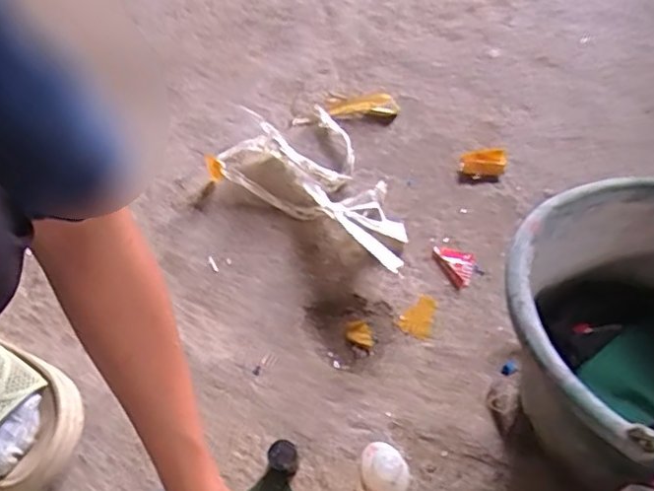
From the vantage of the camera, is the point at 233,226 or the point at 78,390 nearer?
the point at 78,390

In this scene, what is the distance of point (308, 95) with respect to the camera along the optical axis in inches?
30.52

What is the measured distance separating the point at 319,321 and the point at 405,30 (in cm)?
46.2

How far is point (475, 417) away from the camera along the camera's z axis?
530mm

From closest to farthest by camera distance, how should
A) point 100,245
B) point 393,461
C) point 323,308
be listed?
point 100,245 → point 393,461 → point 323,308

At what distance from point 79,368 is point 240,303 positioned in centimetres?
15.8

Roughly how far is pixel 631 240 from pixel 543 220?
10.0cm

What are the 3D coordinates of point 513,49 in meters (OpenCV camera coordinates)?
(0.241, -0.253, 0.808)

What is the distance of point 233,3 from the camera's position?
0.90m

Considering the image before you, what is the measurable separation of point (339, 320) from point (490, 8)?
52.7 centimetres

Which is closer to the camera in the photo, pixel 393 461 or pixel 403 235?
pixel 393 461

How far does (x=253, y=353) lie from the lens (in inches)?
22.26

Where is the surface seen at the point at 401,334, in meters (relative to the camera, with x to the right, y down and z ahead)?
(0.070, 0.084, 0.582)

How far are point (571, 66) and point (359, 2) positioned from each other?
0.993ft

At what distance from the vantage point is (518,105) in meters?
0.76

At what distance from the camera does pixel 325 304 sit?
603mm

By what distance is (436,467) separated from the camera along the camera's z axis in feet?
1.66

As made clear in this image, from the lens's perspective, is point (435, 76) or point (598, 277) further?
point (435, 76)

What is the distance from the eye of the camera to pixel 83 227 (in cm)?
32.0

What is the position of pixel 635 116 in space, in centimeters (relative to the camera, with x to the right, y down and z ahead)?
(36.7, -15.3, 74.6)

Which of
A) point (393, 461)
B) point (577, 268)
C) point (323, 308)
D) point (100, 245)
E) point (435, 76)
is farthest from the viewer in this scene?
point (435, 76)

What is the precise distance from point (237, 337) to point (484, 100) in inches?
16.97

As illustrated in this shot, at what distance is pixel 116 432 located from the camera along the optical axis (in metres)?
0.52
